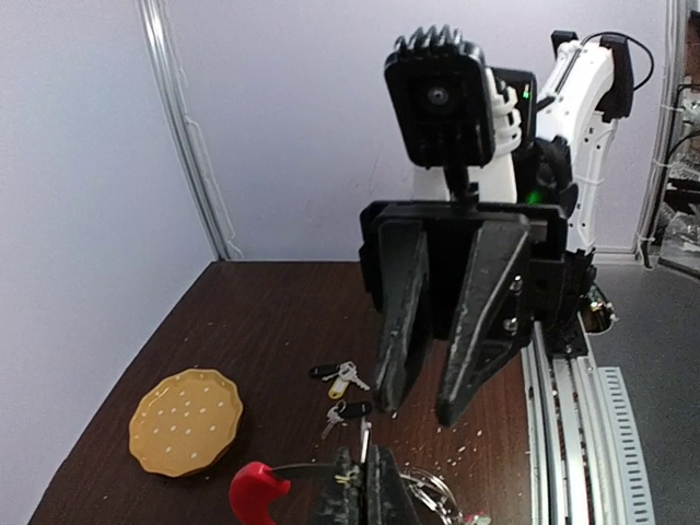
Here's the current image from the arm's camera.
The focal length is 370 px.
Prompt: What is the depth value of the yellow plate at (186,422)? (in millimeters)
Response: 483 mm

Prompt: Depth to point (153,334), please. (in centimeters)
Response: 68.0 cm

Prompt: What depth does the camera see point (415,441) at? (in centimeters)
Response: 43.4 cm

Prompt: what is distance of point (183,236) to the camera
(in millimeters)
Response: 788 mm

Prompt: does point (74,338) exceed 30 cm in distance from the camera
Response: yep

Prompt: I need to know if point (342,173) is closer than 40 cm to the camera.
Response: nope

